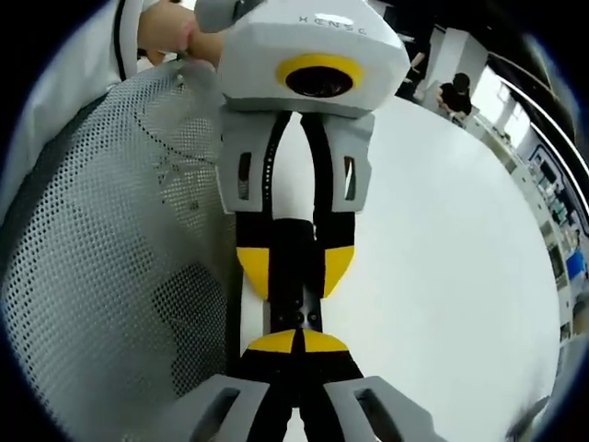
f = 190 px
Q: Compare the depth of the point at (329, 276) and the point at (249, 142); which is closer to the camera?
A: The point at (249, 142)
Q: Looking at this photo, what's the depth of the point at (308, 112)? A rough figure will do.
A: 4 in
Q: Checking: how far is the point at (398, 167) from my camera right now? A rough figure will do.
A: 10 in
Q: The point at (247, 132) or the point at (417, 357): which one is nearer the camera?
A: The point at (247, 132)
Q: Along the viewing direction, how far away is the point at (420, 296)? A rough figure will do.
A: 6 in
Q: Taking depth into account, what's the distance between the point at (329, 276) and the point at (398, 167)? A rough figure will do.
A: 9 in
